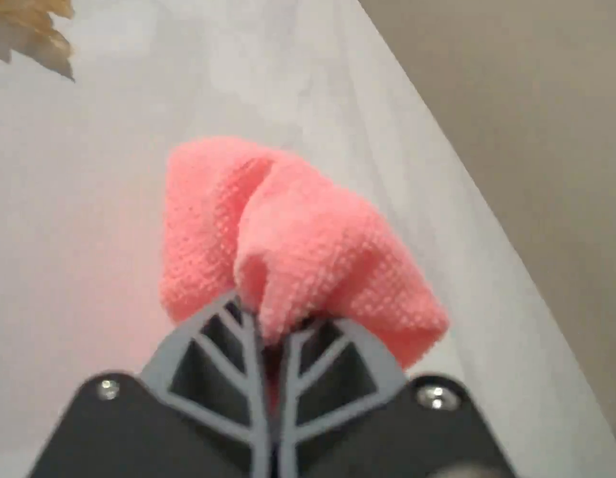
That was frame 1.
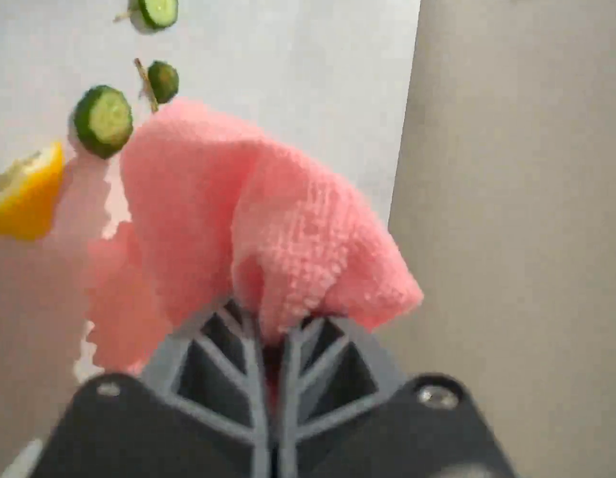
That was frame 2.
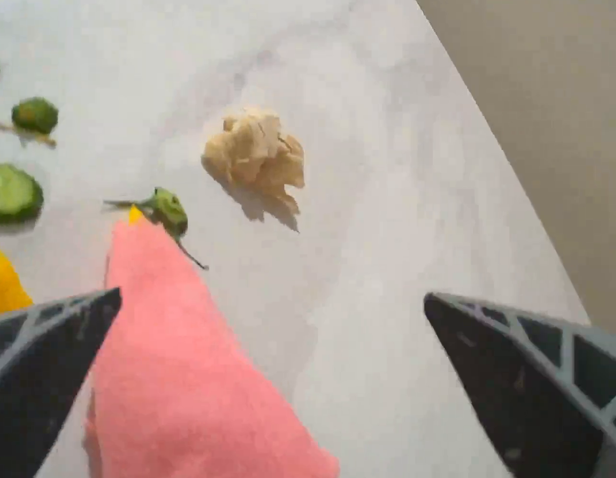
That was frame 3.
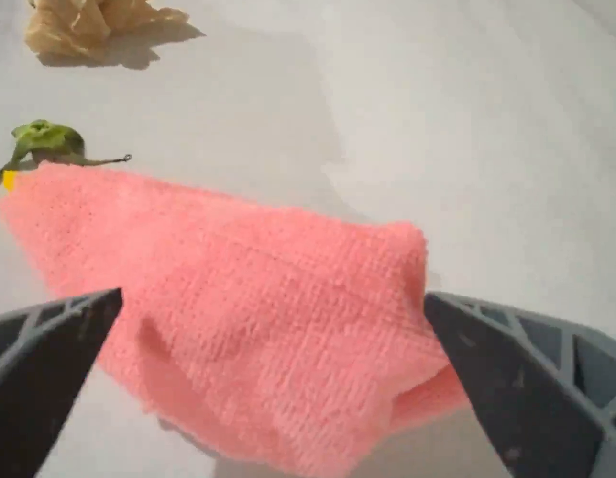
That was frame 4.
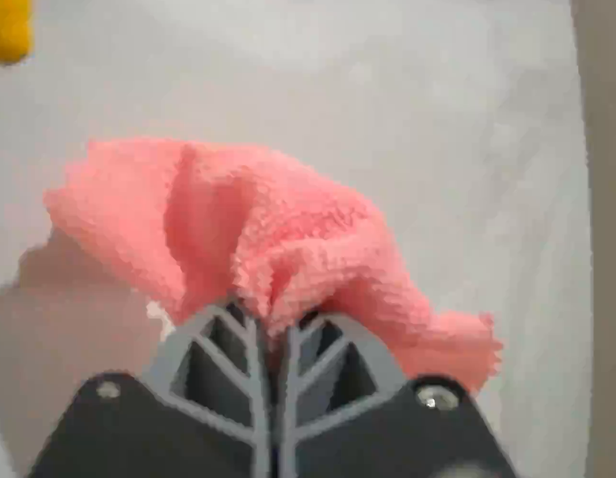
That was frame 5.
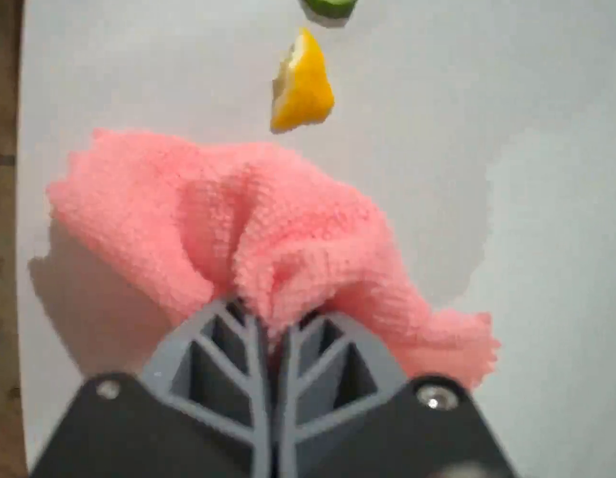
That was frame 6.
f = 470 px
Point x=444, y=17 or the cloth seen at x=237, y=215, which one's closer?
The cloth seen at x=237, y=215.
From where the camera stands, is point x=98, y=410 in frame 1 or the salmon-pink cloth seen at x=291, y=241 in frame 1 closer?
Point x=98, y=410 in frame 1.
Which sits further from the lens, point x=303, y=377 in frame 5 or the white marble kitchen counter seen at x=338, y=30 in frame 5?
The white marble kitchen counter seen at x=338, y=30 in frame 5.
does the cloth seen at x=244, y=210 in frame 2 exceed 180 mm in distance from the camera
No.
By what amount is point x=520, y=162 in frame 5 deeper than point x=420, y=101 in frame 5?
139 mm.
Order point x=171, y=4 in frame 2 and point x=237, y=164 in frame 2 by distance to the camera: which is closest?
Point x=237, y=164 in frame 2.
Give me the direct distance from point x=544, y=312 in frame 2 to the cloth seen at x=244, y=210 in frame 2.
965 mm.
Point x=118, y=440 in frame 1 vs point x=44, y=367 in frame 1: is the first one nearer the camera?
Yes.
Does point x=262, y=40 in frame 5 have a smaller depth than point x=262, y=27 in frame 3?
Yes.
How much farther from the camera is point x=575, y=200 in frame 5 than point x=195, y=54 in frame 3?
304 mm.
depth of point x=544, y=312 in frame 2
933 mm.
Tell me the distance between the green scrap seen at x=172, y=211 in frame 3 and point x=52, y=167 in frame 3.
62 mm.
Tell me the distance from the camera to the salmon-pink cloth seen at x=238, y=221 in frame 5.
115 mm.
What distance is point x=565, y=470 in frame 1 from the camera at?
465 mm.
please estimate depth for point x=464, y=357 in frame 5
136 mm.
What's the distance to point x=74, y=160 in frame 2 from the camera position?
169 mm.
